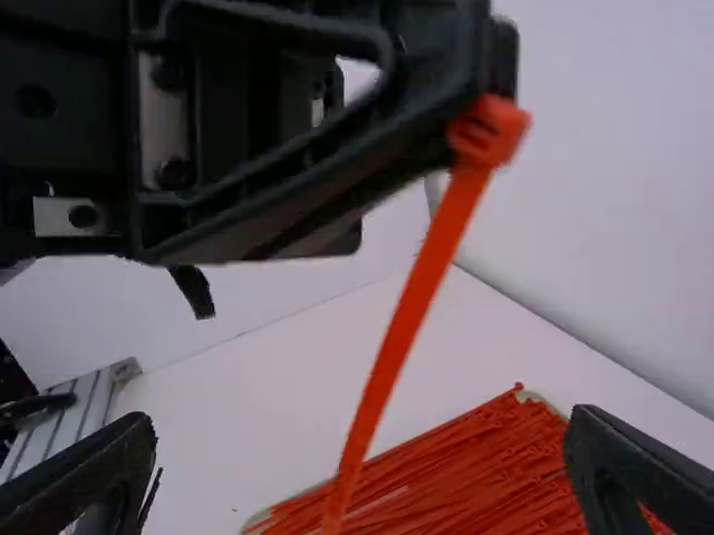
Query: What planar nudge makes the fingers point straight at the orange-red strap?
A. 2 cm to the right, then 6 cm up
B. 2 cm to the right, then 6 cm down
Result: A. 2 cm to the right, then 6 cm up
